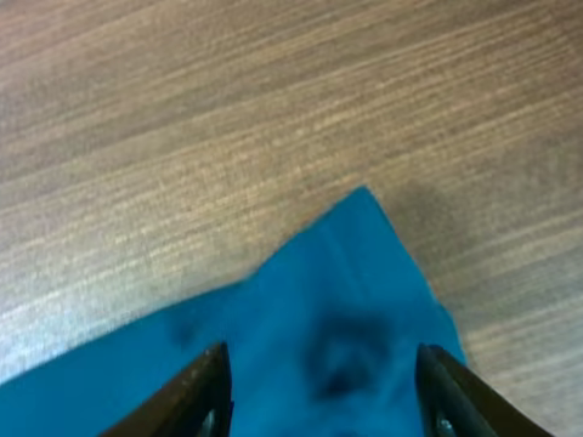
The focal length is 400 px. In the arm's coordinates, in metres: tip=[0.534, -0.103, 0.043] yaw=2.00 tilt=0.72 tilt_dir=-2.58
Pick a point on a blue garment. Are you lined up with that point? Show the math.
Blue garment: at (324, 321)
Spot straight below the gripper: (347, 352)
Error right in the picture ≈ -0.008 m
Error up in the picture ≈ 0.010 m
Picture right, in the arm's axes = (cos(yaw), sin(yaw)) = (cos(2.00), sin(2.00)) = (-0.416, 0.909)
Picture up, in the arm's axes = (-sin(yaw), cos(yaw)) = (-0.909, -0.416)
Move = error right × picture right + error up × picture up = -0.008 × (-0.416, 0.909) + 0.010 × (-0.909, -0.416) = (-0.006, -0.011) m
Target = tip + move = (0.534, -0.103) + (-0.006, -0.011) = (0.528, -0.114) m
Distance to move = √((-0.006)² + (-0.011)²) = 0.013 m
Lined up (within 0.02 m)? 0.013 < 0.02, so yes
